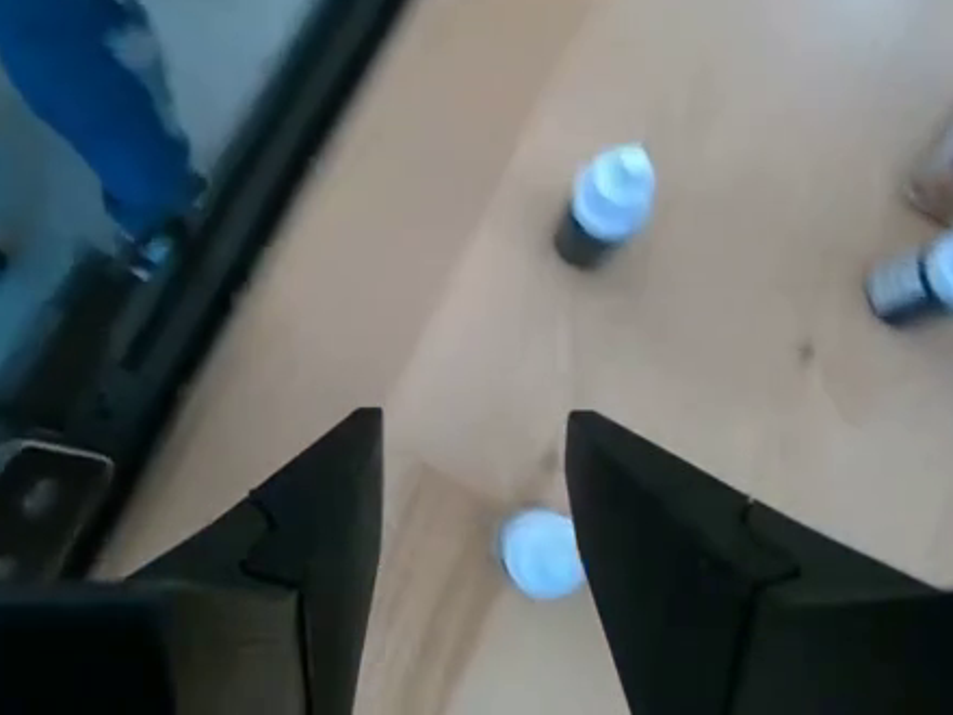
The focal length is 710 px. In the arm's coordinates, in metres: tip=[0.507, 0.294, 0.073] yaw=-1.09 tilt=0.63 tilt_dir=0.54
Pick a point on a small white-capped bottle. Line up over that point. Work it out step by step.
Small white-capped bottle: pixel (616, 185)
Spot straight below the gripper: (470, 473)
Error right in the picture ≈ 0.034 m
Error up in the picture ≈ 0.062 m
Picture right, in the arm's axes = (cos(yaw), sin(yaw)) = (cos(-1.09), sin(-1.09)) = (0.462, -0.887)
Picture up, in the arm's axes = (-sin(yaw), cos(yaw)) = (0.887, 0.462)
Move = error right × picture right + error up × picture up = 0.034 × (0.462, -0.887) + 0.062 × (0.887, 0.462) = (0.071, -0.002) m
New position = tip + move = (0.507, 0.294) + (0.071, -0.002) = (0.578, 0.292) m
Length of the move = √(0.071² + (-0.002)²) = 0.071 m
Lined up to begin with (within 0.02 m)? 0.071 ≥ 0.02, so no
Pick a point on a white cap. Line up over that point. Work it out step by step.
White cap: pixel (538, 544)
Spot straight below the gripper: (470, 473)
Error right in the picture ≈ 0.012 m
Error up in the picture ≈ -0.016 m
Picture right, in the arm's axes = (cos(yaw), sin(yaw)) = (cos(-1.09), sin(-1.09)) = (0.462, -0.887)
Picture up, in the arm's axes = (-sin(yaw), cos(yaw)) = (0.887, 0.462)
Move = error right × picture right + error up × picture up = 0.012 × (0.462, -0.887) + (-0.016) × (0.887, 0.462) = (-0.009, -0.018) m
New position = tip + move = (0.507, 0.294) + (-0.009, -0.018) = (0.498, 0.276) m
Length of the move = √((-0.009)² + (-0.018)²) = 0.02012 m
Lined up to begin with (within 0.02 m)? 0.02012 ≥ 0.02, so no
